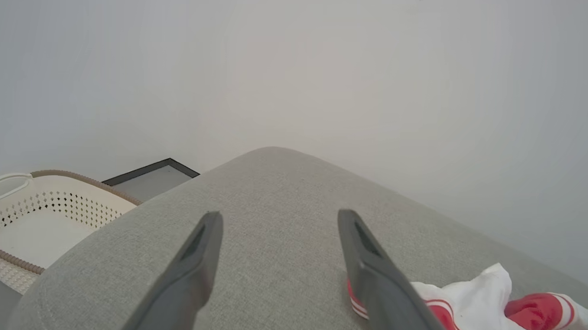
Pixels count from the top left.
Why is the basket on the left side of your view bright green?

The basket isn't green; it's a cream or off-white colour with a brownish rim.

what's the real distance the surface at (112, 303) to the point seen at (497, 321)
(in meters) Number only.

0.338

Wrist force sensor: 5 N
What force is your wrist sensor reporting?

5 N.

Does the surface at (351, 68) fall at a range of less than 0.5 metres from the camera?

no

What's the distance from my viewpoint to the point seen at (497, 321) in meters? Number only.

0.242

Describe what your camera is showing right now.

Two dark gripper fingers reach over a grey, fabric-like surface with red and white cloth items on it, with a basket to the left and a plain pale wall behind.

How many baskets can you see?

I can see one basket.

